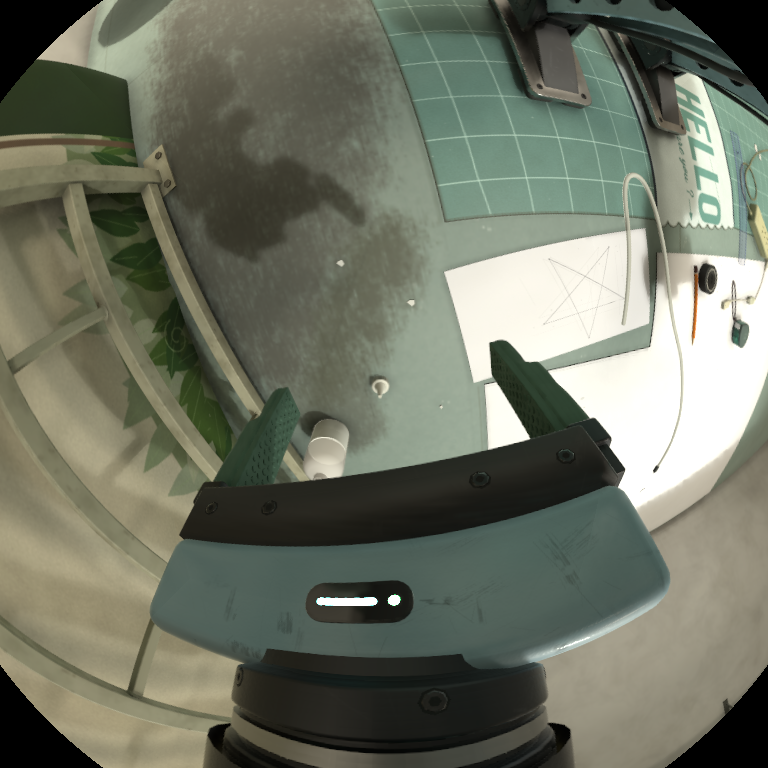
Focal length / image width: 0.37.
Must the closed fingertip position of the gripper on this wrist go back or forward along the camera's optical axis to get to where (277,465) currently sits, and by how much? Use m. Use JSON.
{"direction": "back", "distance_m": 0.028}

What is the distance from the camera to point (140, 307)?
9.93 inches

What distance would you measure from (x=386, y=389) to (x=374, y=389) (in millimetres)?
16

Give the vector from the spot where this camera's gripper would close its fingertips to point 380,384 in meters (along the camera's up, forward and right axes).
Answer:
(-0.003, 0.215, -0.007)

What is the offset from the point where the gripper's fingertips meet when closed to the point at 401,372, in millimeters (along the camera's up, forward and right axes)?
(13, 222, 20)

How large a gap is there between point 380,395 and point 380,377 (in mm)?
30

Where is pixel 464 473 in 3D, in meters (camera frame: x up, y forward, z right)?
(-0.020, 0.059, 0.018)

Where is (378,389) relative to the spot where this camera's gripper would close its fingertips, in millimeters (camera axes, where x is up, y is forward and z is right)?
(-9, 209, -9)

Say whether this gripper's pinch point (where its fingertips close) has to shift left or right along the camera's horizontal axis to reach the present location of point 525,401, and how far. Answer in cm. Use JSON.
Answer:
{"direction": "right", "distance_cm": 5.3}

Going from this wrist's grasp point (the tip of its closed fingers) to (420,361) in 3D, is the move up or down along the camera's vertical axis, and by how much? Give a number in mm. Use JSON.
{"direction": "up", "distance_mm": 27}

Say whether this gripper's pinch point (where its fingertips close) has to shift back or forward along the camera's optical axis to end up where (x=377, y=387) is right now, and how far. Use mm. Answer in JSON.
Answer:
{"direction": "forward", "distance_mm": 214}

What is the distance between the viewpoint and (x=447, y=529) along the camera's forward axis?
4.8 centimetres

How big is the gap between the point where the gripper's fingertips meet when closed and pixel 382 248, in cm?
20.8

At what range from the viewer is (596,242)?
10.67 inches

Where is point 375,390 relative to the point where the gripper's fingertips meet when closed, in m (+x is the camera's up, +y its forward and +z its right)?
(-0.010, 0.223, -0.014)

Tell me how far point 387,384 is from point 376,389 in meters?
0.016

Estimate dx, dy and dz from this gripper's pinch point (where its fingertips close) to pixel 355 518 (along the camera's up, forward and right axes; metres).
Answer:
(-0.030, -0.097, -0.009)

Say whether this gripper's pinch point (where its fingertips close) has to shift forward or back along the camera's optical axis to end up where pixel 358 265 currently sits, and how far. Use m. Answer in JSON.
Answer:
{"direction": "forward", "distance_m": 0.155}

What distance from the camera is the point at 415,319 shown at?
1.112 feet

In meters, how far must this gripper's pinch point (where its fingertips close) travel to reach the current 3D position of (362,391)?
0.240
